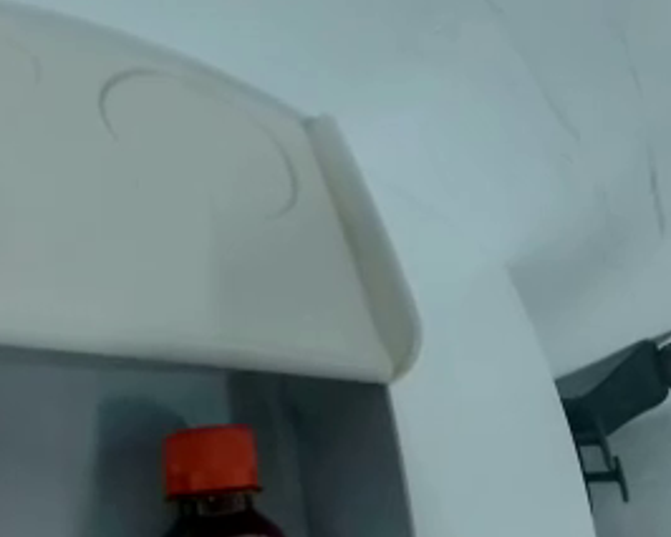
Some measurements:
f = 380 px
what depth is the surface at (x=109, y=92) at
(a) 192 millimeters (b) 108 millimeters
(b) 108 millimeters
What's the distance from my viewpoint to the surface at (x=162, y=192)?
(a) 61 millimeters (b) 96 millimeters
(b) 96 millimeters
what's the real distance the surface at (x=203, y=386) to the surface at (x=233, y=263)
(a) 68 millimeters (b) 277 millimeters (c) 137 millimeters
(a) 68 millimeters
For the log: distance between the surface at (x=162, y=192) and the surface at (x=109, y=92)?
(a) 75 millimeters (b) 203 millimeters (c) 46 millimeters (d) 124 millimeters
(c) 46 millimeters
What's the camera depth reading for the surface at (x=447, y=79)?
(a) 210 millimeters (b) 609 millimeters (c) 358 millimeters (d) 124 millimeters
(c) 358 millimeters
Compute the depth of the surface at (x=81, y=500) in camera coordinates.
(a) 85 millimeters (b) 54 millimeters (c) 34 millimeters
(a) 85 millimeters
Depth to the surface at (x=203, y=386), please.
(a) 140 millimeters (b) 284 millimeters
(a) 140 millimeters
